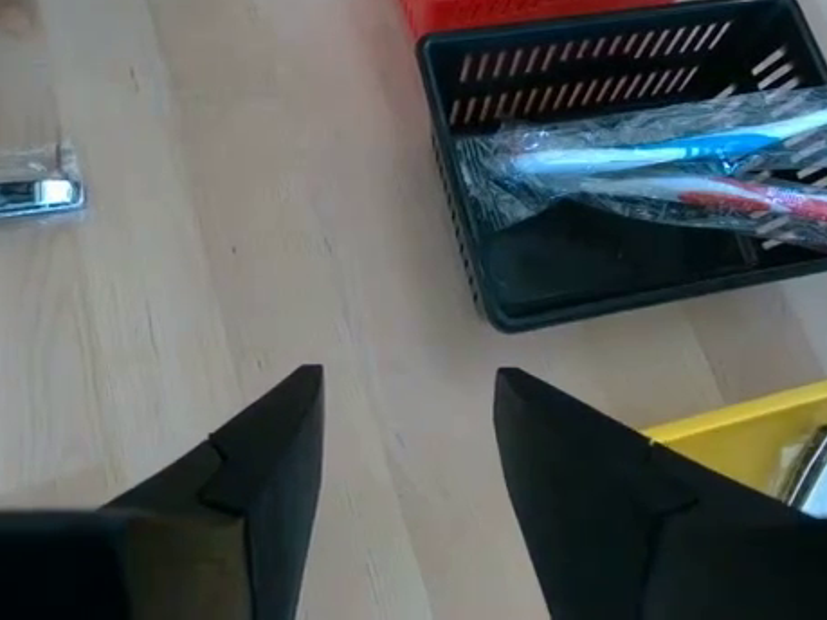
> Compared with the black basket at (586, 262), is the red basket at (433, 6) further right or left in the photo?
left
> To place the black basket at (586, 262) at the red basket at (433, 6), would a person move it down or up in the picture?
up
